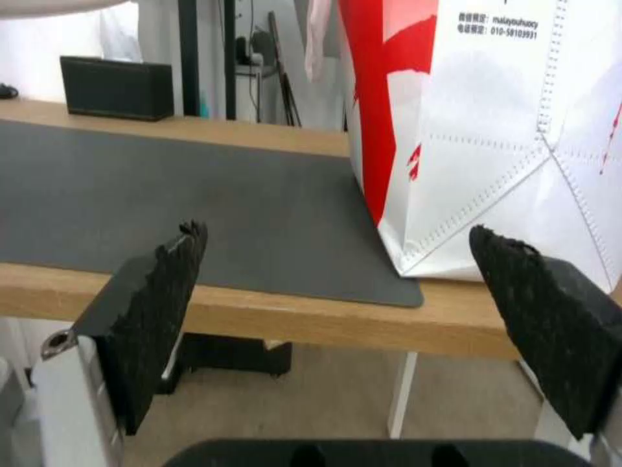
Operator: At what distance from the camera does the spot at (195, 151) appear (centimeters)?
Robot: Roughly 57.6 cm from the viewpoint.
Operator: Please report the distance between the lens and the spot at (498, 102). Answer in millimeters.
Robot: Depth: 241 mm.
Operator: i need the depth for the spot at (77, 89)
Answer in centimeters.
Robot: 71.7 cm, roughly.
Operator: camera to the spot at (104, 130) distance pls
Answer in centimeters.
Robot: That's 63.4 cm.
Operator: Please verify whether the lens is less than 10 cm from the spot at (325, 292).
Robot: no
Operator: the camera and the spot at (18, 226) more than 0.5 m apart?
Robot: no
